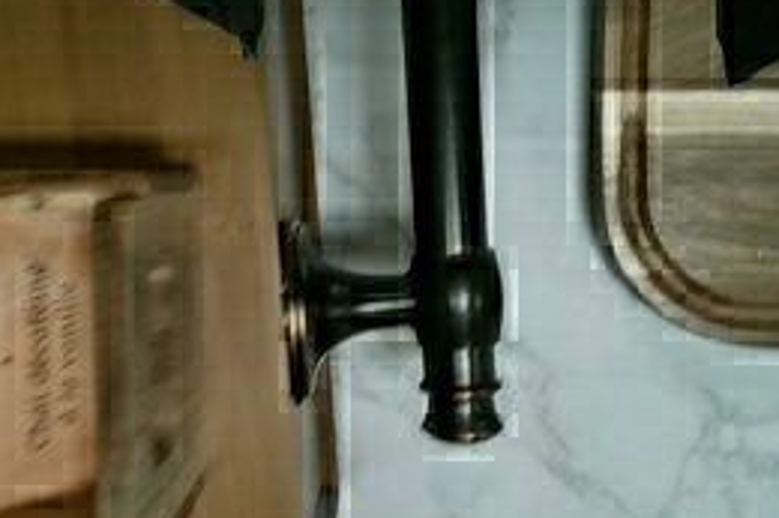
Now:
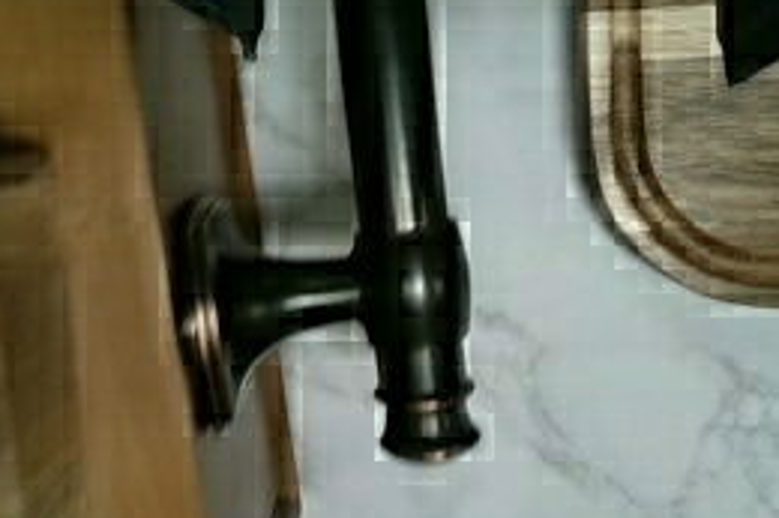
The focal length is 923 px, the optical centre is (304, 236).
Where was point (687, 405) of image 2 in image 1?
[674, 429]
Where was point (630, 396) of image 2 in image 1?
[626, 418]
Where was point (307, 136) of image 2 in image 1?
[364, 182]
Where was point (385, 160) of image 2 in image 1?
[441, 197]
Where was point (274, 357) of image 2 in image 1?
[328, 365]
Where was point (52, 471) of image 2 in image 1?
[191, 407]
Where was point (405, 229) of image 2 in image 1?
[454, 252]
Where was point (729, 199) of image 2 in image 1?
[715, 253]
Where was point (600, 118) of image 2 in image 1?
[611, 179]
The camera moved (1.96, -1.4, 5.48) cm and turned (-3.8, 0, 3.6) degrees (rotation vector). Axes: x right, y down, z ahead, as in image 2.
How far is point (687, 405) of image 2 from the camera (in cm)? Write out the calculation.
Match in image 1: (674, 429)
Lens distortion: small
Without the rotation = (674, 429) rotated by (3.8, 0, -3.6) degrees = (679, 343)
Disparity in y = 343 − 405 = -62 px
Pixels from centre = 343 − 236 = 107 px
Depth = (focal length × move down − pixels from centre × move ahead) / disparity = (923 × (-1.4) − 107 × 5.48) / (-62) = (-1292.2 − 586.36) / (-62) = -1878.56 / (-62) = 30.3 cm
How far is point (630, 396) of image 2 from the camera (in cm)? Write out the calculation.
Match in image 1: (626, 418)
Lens distortion: small
Without the rotation = (626, 418) rotated by (3.8, 0, -3.6) degrees = (632, 335)
Disparity in y = 335 − 396 = -61 px
Pixels from centre = 335 − 236 = 99 px
Depth = (focal length × move down − pixels from centre × move ahead) / disparity = (923 × (-1.4) − 99 × 5.48) / (-61) = (-1292.2 − 542.52) / (-61) = -1834.72 / (-61) = 30.1 cm
